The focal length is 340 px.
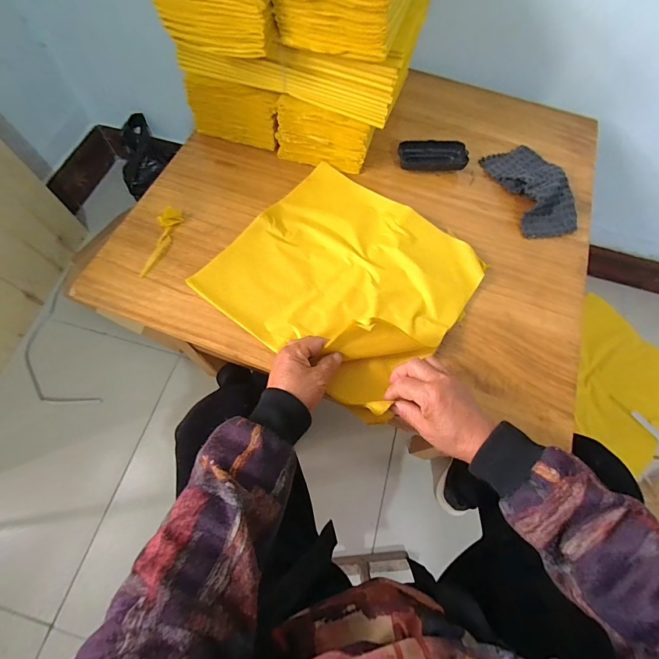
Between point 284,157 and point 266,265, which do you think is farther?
point 284,157

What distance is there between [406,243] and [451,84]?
421 millimetres

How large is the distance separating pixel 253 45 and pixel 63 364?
2.913 feet

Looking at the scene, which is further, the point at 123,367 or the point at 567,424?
the point at 123,367

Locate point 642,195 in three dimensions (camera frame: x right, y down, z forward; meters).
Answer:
(0.769, -0.330, 0.841)

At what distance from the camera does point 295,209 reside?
522mm

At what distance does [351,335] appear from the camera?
0.385 meters

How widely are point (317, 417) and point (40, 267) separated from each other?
85.1 centimetres

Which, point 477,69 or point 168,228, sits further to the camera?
point 477,69

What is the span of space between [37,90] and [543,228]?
1.250 m

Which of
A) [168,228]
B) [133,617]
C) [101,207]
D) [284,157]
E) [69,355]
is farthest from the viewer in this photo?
[101,207]

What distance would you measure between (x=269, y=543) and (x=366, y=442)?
56.1cm

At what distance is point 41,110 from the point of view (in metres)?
0.919

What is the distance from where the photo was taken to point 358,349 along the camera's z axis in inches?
15.92

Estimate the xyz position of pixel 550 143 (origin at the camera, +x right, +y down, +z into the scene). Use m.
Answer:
(0.388, -0.326, 0.600)

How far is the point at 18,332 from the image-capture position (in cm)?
90.9

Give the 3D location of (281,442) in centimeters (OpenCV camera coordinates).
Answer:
(-4.4, 10.3, 31.2)

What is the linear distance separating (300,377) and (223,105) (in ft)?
1.502

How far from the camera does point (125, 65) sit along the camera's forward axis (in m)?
1.033

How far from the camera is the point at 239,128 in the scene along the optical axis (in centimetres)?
55.8

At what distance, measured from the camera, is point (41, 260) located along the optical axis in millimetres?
926

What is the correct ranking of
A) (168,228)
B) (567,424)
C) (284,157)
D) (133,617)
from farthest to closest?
(284,157) → (168,228) → (567,424) → (133,617)

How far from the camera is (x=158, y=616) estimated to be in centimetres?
21.9
